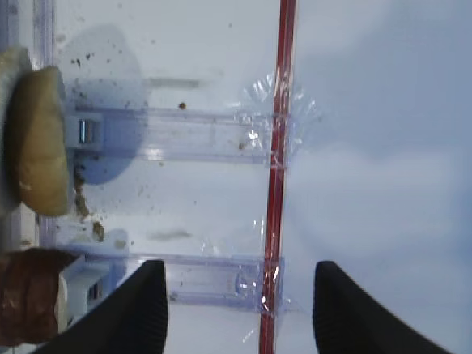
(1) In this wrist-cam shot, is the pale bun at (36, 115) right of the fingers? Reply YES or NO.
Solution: NO
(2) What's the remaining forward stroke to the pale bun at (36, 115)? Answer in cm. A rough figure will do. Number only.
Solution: 10
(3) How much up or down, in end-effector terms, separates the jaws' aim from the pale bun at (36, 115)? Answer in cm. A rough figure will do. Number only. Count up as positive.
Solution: +3
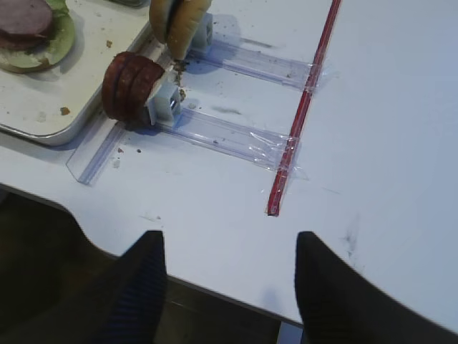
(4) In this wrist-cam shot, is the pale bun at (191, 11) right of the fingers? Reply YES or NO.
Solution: NO
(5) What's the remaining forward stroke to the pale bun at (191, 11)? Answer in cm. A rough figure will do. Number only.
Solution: 26
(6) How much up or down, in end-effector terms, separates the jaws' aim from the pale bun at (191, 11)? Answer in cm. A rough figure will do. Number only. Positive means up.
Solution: +8
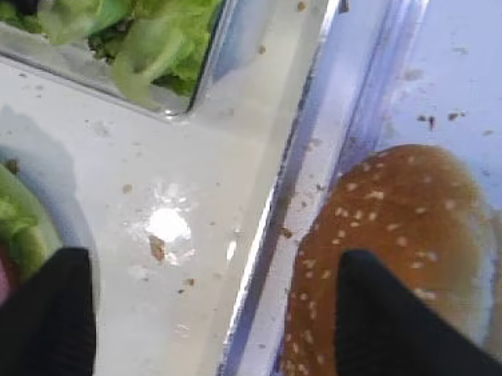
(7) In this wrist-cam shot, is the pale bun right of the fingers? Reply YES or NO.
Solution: YES
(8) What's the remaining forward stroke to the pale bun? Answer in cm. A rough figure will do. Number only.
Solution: 6
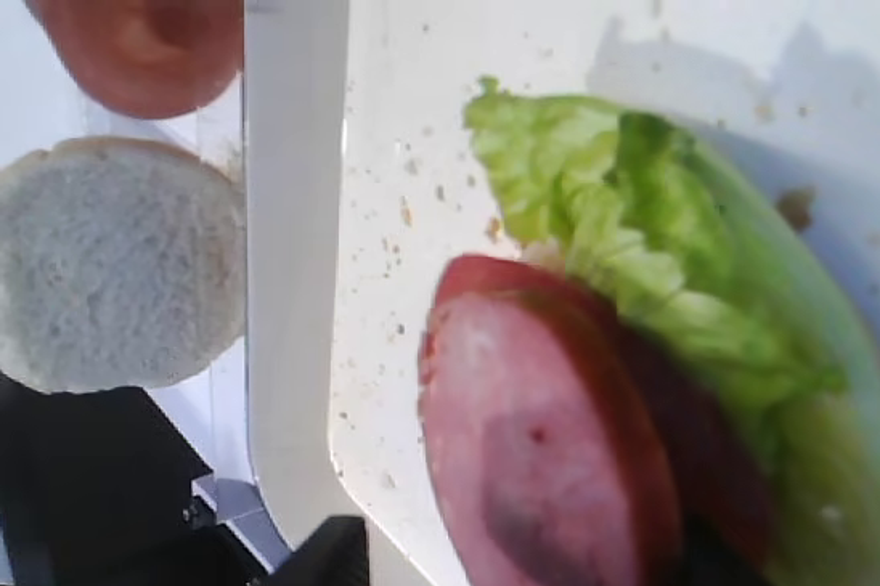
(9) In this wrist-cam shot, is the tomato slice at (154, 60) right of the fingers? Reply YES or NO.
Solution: NO
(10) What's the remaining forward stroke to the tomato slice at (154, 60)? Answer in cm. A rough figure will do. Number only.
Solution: 12
